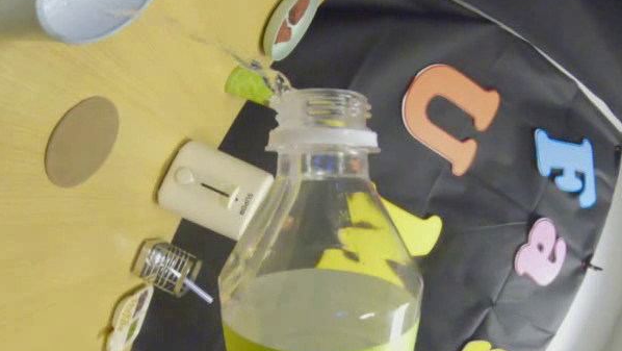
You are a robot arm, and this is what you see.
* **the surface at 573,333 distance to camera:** 92.8cm.
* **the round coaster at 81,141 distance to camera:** 28.9cm.
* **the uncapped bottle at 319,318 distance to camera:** 8.1cm.
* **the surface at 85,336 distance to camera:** 41.2cm.
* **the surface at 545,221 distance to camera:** 88.7cm.
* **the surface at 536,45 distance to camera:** 86.2cm.
